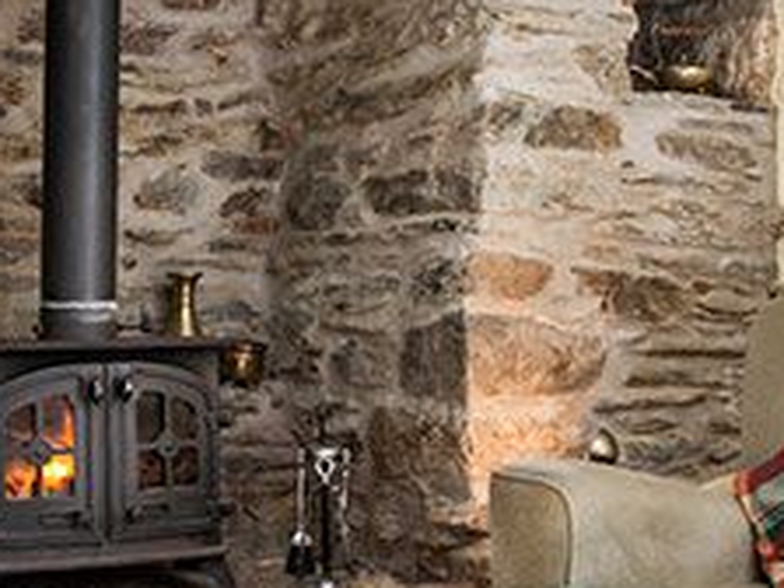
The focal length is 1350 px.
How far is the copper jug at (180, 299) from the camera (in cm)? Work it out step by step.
Edge pixels: (183, 269), (180, 337)
Real size: about 18.0 cm
Size in the image = sqrt((183 - 180)^2 + (337 - 269)^2) = 68 px
Distance from the camera = focal length * real size / size in the image = 1350 * 18.0 / 68 = 357.4 cm
